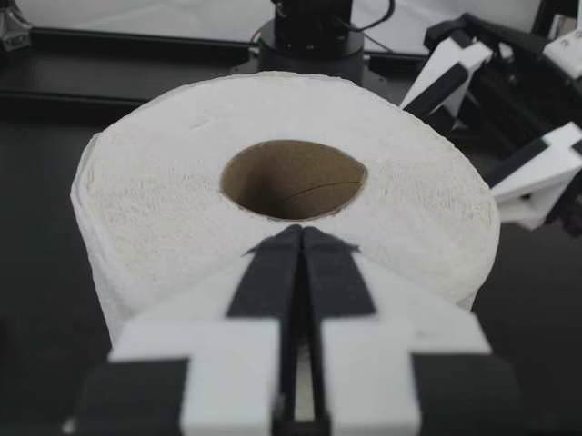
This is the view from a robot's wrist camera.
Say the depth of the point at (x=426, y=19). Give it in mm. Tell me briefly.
Seen from the camera, the point at (x=426, y=19) lies at a depth of 792mm.

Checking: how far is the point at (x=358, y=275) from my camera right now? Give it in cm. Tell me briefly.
The range from the camera to the point at (x=358, y=275) is 8.4cm.

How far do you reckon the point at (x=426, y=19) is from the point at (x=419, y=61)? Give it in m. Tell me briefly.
The 3D distance between the point at (x=426, y=19) and the point at (x=419, y=61) comes to 0.075m.

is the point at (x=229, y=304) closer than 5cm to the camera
no

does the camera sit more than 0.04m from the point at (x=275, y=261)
yes

